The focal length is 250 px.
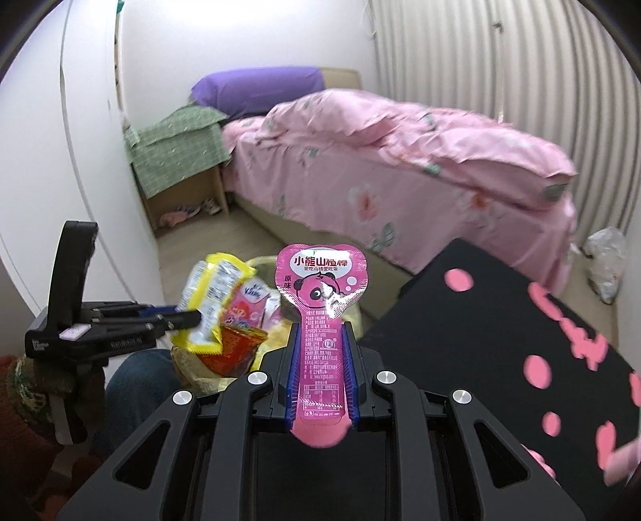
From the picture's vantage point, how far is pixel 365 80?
2.078 metres

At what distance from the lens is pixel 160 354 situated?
1.022 feet

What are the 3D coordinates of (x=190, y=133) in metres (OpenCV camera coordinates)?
(-0.809, -0.844, 1.211)

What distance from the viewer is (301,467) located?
14.4cm

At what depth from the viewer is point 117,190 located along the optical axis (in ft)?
2.344

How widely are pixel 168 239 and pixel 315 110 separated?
4.594 ft

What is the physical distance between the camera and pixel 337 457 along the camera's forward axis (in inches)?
5.94

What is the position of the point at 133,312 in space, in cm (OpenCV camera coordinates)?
(-19.6, 4.5, 20.3)

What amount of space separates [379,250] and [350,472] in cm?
59.0

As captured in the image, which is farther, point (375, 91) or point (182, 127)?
point (375, 91)

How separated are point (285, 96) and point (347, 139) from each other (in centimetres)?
154.2

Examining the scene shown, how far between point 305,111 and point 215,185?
1.198 m

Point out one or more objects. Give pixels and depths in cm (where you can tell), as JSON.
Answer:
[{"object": "pink panda-print candy wrapper", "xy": [321, 281], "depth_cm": 13.2}, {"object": "pink tissue pack", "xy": [248, 309], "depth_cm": 31.5}, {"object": "white plastic bag", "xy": [607, 261]}, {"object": "pink floral cover", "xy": [401, 160], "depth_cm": 49.6}, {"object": "yellow wrapper", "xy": [208, 297], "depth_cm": 24.2}, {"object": "red-orange wrapper", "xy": [234, 353], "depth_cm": 26.0}]

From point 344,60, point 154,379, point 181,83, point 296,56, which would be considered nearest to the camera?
point 154,379

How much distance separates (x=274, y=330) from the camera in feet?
0.994

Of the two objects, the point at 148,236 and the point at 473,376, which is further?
the point at 148,236

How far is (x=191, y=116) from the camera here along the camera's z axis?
1174 millimetres

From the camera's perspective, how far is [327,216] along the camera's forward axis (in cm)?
82.1
